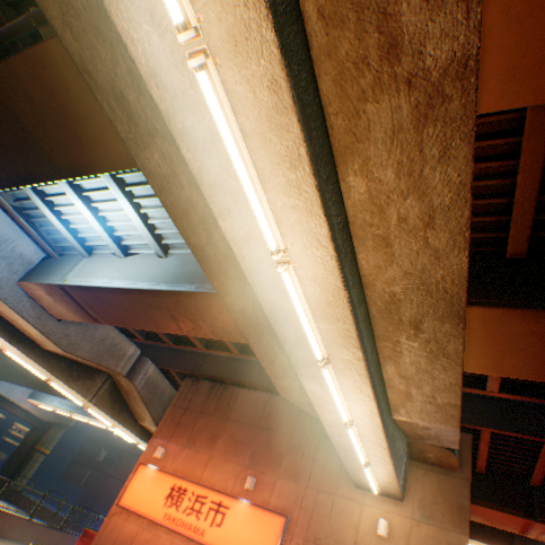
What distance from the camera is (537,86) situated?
12.5 feet

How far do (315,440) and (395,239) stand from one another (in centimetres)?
1061

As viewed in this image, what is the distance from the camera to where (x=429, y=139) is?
12.2ft

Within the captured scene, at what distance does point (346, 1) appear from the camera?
3.20m

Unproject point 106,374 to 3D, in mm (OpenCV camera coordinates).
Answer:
(-8126, 5042, 17579)

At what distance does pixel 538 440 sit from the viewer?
455 inches

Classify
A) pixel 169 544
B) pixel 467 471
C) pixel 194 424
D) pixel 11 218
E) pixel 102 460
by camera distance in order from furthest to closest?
pixel 102 460 → pixel 194 424 → pixel 11 218 → pixel 169 544 → pixel 467 471

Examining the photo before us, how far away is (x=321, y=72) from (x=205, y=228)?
3.02 metres

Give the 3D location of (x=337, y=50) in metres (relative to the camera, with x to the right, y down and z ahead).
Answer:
(0.61, -2.05, 3.48)

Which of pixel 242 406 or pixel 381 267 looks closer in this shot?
pixel 381 267

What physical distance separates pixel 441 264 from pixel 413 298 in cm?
80

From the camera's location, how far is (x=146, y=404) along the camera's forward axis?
17.9 m

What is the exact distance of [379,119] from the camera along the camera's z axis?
3.76 metres

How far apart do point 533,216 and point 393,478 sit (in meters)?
7.55

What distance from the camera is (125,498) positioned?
44.4ft

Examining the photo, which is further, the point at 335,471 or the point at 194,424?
the point at 194,424

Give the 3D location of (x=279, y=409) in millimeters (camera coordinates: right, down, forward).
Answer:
(299, 5607, 14417)

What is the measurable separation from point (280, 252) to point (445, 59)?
2.56 meters

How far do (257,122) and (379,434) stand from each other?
707cm

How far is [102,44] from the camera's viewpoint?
431 centimetres

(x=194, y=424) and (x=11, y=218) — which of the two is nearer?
(x=11, y=218)

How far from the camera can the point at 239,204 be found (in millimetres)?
4433

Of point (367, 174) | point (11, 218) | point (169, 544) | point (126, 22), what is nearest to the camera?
point (126, 22)
